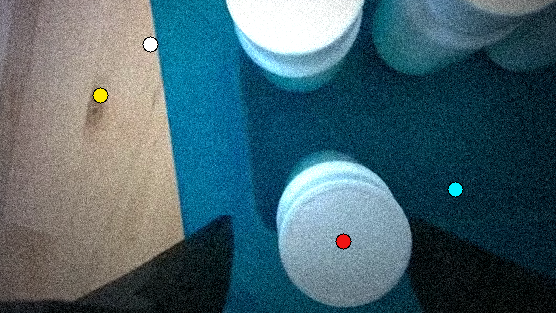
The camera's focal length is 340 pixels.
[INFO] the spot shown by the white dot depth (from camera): 0.161 meters
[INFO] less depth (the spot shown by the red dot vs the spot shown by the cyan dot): The spot shown by the red dot
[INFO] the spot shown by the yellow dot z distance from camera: 0.165 meters
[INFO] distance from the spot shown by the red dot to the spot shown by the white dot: 0.129 meters
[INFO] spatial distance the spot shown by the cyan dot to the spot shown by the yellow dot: 0.174 meters
